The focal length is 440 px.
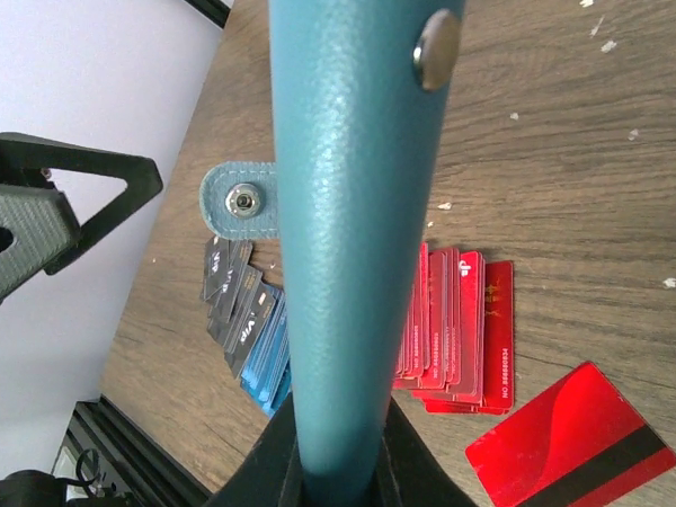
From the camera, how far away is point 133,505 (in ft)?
1.465

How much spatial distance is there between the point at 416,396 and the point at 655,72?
231mm

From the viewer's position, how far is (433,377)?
0.266 m

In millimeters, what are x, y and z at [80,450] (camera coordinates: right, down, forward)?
(-370, 283, 617)

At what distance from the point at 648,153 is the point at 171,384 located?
48.8cm

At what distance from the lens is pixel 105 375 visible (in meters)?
0.642

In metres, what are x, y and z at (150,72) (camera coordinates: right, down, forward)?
(-0.324, -0.312, 0.750)

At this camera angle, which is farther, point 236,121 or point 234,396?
point 236,121

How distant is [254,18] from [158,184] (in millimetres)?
604

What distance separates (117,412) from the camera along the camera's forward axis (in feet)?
1.955

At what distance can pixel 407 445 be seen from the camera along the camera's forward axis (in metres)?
0.067

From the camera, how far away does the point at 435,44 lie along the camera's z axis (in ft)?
0.119

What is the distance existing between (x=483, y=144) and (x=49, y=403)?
721 mm

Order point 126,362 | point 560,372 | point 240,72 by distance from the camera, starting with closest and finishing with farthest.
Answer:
point 560,372 → point 126,362 → point 240,72

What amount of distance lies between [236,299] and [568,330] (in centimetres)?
31.6

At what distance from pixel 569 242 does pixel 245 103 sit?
48.7 cm

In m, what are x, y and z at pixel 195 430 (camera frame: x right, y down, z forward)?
(-0.144, 0.179, 0.438)

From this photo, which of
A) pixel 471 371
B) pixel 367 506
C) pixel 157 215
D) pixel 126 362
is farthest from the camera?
pixel 157 215

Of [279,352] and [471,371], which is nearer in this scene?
[471,371]

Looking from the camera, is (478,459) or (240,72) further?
(240,72)

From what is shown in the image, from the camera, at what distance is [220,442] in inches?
15.93

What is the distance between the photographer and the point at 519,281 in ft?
0.852

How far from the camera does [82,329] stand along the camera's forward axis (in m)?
0.690
